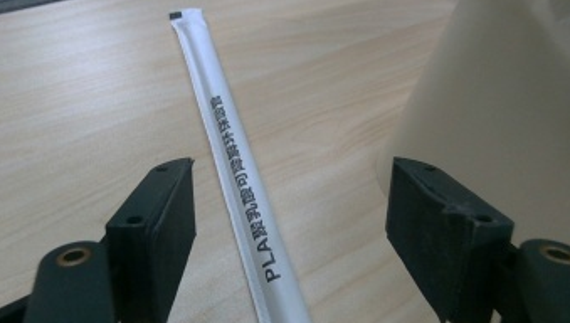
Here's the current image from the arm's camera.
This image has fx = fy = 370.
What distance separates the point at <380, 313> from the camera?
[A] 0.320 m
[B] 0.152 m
B
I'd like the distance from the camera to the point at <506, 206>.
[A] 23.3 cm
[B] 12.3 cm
B
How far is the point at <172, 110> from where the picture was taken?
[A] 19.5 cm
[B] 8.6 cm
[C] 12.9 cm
A
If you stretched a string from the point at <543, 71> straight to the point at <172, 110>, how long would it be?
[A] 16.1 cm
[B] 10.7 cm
A
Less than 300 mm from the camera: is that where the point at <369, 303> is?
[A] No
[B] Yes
B
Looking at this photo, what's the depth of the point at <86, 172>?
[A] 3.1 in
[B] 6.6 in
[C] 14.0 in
B
